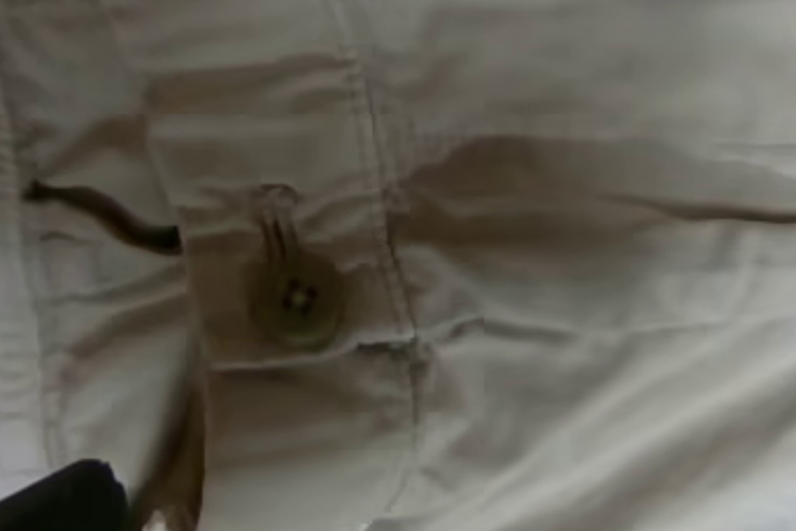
* **gap fingertips the button at (301, 282) (cm):** 8.5
